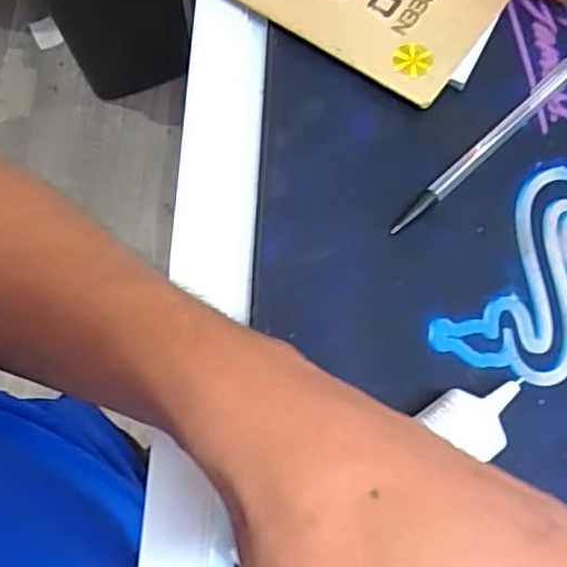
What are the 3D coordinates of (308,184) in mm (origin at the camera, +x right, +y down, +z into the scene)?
(12, -48, 329)

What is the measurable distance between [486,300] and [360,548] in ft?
0.57

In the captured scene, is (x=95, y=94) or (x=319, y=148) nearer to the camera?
(x=319, y=148)

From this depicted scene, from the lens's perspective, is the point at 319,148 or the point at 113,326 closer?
the point at 113,326

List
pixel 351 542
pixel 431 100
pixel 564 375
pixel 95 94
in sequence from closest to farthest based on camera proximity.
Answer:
pixel 351 542 < pixel 564 375 < pixel 431 100 < pixel 95 94

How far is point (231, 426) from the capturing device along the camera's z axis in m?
0.18

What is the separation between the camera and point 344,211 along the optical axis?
12.74 inches

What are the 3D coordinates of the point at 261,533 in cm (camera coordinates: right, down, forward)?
(-0.6, 6.3, 17.1)

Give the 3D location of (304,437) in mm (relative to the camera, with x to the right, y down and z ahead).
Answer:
(6, 41, 181)

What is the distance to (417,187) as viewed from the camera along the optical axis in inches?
12.76

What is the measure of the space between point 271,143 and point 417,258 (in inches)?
3.60

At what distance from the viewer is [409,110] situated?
1.112 feet

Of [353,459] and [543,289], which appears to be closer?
[353,459]

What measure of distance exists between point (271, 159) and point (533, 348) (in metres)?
0.15

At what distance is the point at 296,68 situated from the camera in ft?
1.15

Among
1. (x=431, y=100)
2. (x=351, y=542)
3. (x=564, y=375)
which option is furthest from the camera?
(x=431, y=100)

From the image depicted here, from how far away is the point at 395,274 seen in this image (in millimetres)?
316

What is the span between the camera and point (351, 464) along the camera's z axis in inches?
6.88

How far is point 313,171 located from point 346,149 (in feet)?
0.06

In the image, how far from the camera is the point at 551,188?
1.079 feet

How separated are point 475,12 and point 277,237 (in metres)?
0.16

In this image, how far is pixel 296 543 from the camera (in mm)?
165

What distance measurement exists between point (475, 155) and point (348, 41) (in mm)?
86
